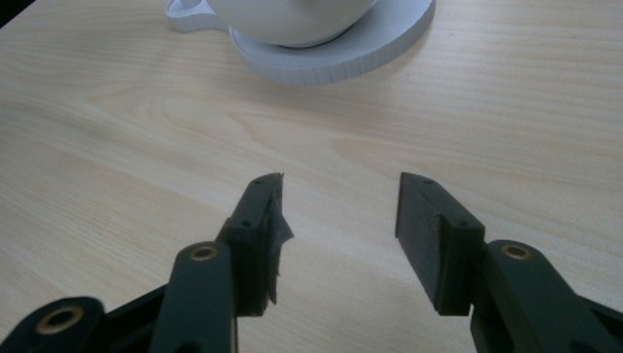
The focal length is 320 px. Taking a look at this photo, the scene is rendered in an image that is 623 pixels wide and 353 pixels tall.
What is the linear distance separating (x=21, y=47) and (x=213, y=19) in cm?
27.7

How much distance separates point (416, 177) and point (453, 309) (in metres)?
0.039

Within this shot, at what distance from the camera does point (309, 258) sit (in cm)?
16.6

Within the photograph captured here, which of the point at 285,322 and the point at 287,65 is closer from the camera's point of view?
the point at 285,322

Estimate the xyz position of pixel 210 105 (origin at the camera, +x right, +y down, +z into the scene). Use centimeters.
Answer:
(-7.7, -5.5, 24.6)

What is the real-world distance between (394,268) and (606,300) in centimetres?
8.2

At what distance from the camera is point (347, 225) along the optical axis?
0.170 m

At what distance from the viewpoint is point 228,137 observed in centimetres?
22.4

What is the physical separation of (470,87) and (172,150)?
20.4 centimetres

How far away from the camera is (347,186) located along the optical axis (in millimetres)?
182

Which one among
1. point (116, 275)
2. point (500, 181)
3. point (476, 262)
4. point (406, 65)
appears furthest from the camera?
point (406, 65)

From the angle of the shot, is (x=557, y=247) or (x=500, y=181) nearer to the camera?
(x=557, y=247)

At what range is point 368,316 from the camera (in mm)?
145

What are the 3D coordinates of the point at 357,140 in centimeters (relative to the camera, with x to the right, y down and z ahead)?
(2.9, -2.2, 19.5)

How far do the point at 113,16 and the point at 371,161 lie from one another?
36.2cm

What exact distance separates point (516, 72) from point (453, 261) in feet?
0.559

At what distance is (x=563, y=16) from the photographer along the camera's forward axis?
0.204m

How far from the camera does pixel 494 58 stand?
0.201m

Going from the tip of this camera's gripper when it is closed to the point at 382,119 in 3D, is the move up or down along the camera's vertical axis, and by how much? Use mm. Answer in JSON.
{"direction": "up", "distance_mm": 42}

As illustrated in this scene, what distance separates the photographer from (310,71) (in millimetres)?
220

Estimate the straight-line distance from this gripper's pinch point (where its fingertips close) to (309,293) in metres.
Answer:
0.069

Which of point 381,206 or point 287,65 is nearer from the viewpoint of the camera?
point 381,206

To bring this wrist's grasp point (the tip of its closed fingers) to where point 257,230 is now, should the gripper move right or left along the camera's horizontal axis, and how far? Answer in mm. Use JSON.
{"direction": "left", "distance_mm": 21}

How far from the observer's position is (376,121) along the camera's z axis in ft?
0.654

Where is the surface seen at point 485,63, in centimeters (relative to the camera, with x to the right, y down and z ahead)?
(11.0, -7.1, 20.0)

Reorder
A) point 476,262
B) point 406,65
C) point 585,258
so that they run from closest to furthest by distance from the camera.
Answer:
point 476,262, point 585,258, point 406,65

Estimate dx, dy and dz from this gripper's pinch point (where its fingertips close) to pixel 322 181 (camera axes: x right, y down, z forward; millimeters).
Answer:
(-2, -3, 75)
